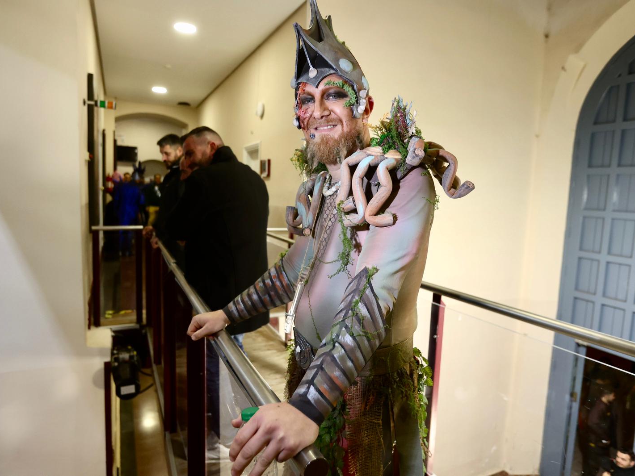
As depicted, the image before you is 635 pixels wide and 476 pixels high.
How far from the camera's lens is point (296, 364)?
1276 mm

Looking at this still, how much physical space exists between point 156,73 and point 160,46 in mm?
1442

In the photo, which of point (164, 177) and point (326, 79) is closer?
point (326, 79)

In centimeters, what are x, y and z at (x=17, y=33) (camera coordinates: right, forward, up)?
(-155, 221, 105)

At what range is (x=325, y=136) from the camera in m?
1.18

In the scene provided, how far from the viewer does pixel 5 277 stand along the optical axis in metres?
2.37

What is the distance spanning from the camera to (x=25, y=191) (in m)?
2.34

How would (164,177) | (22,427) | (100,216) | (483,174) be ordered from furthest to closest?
1. (100,216)
2. (483,174)
3. (164,177)
4. (22,427)

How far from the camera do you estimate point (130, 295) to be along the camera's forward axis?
12.7 feet

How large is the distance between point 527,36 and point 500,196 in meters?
1.44

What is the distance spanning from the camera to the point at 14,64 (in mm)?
2227

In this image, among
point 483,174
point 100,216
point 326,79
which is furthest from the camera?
point 100,216

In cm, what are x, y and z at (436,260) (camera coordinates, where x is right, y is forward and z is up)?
(103, 360, -19)

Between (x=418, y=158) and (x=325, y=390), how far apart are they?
1.89 feet

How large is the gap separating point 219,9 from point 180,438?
3.28 m

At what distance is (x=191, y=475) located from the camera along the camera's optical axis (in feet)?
5.23

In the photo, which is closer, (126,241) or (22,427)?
(22,427)

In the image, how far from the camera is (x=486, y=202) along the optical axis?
376 cm

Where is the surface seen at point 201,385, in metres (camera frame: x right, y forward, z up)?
(-0.40, 1.45, -0.50)

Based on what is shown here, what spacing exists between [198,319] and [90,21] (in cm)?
344

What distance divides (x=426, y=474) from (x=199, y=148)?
210cm

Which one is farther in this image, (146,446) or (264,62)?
(264,62)

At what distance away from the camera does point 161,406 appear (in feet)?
9.28
